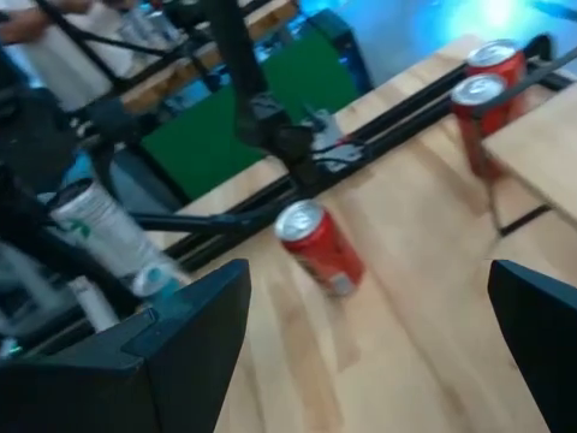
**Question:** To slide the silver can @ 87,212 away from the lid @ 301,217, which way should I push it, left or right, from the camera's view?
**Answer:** left

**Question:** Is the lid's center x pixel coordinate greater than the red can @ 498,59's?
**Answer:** no

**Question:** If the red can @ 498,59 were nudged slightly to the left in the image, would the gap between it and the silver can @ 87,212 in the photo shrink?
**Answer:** yes

